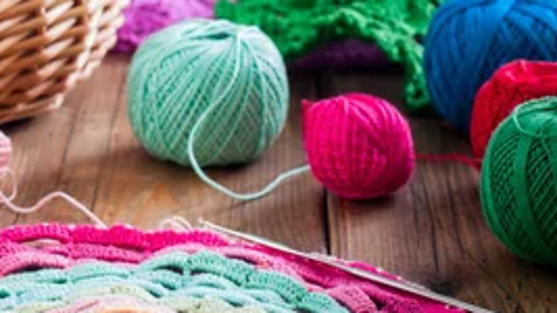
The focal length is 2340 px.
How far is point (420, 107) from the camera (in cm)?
102.2
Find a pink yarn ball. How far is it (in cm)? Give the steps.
Pixel: (357, 145)
Endpoints: (303, 109), (409, 178)
Apparent size = √((409 - 303)² + (178 - 109)²) = 126 px
Actual size ≈ 5.0 cm
Depth = focal length × actual size / apparent size = 2340 × 5.0 / 126 = 92.9 cm
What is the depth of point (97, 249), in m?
0.877
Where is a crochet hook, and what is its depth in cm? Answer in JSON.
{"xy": [382, 278], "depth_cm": 85.2}
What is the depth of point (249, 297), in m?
0.839
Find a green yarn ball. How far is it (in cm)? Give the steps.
Pixel: (207, 92)
Endpoints: (128, 99), (286, 88)
Apparent size = √((286 - 128)² + (99 - 88)²) = 158 px
Actual size ≈ 6.5 cm
Depth = focal length × actual size / apparent size = 2340 × 6.5 / 158 = 96.3 cm
